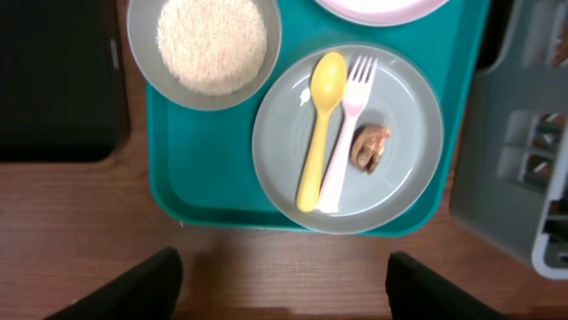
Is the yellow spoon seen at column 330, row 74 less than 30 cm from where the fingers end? Yes
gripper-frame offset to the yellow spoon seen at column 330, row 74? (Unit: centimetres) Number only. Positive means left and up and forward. [-4.2, 2.7, 20.2]
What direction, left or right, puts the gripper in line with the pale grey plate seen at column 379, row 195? right
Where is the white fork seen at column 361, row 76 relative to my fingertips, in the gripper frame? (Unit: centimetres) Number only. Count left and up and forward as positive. [-7.3, 2.4, 21.1]
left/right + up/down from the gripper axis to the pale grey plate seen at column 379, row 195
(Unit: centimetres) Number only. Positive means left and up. [-10.2, -9.8]
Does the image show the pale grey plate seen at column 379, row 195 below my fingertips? No
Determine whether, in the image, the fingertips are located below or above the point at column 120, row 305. Above
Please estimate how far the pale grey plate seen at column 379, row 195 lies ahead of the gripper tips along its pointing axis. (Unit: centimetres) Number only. 19.3
